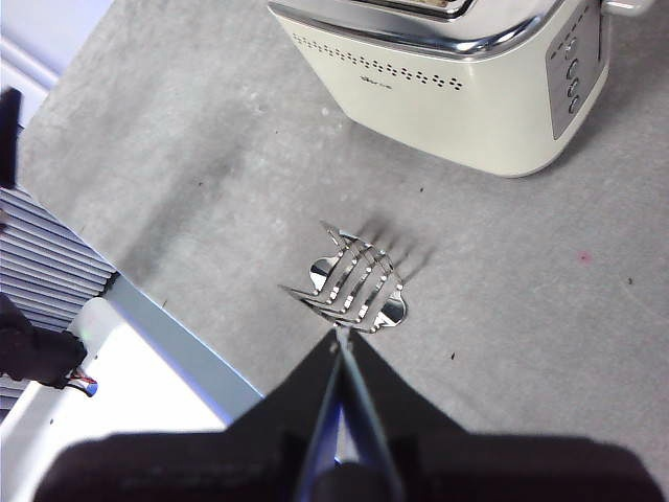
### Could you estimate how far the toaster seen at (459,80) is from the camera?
It's about 30.9 centimeters away.

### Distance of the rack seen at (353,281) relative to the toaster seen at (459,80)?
I'd say 22.4 centimeters.

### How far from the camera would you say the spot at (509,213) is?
That's 42.3 centimeters.

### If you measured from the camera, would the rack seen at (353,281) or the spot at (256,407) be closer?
Going with the spot at (256,407).

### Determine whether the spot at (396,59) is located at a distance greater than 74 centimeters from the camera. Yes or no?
no

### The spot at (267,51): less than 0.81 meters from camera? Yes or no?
yes

